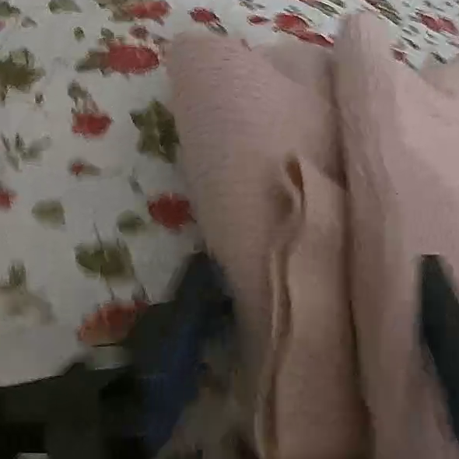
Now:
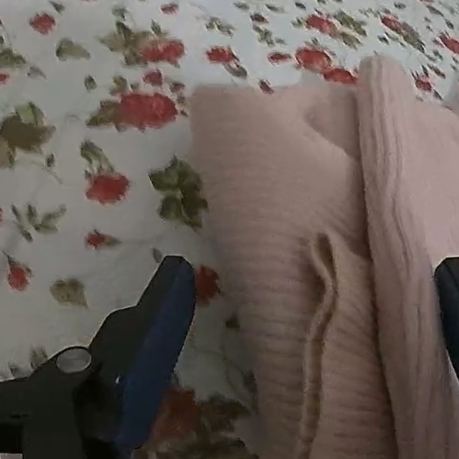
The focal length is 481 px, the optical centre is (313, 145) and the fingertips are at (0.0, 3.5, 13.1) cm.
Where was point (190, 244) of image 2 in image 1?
[166, 176]
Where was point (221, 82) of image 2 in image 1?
[202, 38]
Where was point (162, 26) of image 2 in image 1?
out of view
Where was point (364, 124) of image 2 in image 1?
[339, 85]
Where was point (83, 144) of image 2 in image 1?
[70, 85]
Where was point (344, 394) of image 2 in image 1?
[311, 311]
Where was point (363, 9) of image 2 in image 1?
out of view
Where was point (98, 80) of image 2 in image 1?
[87, 31]
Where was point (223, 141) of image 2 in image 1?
[202, 90]
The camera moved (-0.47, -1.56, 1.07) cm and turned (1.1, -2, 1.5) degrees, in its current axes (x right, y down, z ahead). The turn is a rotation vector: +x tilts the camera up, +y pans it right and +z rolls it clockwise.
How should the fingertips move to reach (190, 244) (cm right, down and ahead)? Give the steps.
Same point in image 1: (166, 176)
Lens distortion: small
Without the rotation = (166, 176) rotated by (-1.1, 2, -1.5) degrees = (185, 189)
Shift in y = 189 - 244 = -55 px
Pixels from centre = 189 - 145 = 44 px
Depth = (focal length * move down - pixels from centre * move ahead) / shift = (481 * (-1.56) - 44 * 1.07) / (-55) = (-750.36 - 47.08) / (-55) = -797.44 / (-55) = 14.5 cm
Right of the camera = (x - centre x) * depth / focal length = (190 - 313) * 14.5 / 481 = -3.7 cm
Down from the camera = (y - centre y) * depth / focal length = (244 - 145) * 14.5 / 481 = 3.0 cm
Offset = (right, down, depth) - fingertips = (-3.7, 3.0, 14.5) - (0.0, 3.5, 13.1) = (-3.7, -0.5, 1.4) cm
Between the fingers? no
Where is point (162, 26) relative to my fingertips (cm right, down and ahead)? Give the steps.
Same point in image 1: out of view, so can't triangulate
Estimated depth ≈ 20.6 cm
Right of the camera ≈ -6.9 cm
Down from the camera ≈ -5.4 cm
Offset = (right, down, depth) - fingertips = (-6.9, -5.4, 20.6) - (0.0, 3.5, 13.1) = (-6.9, -8.9, 7.5) cm
Between the fingers? no
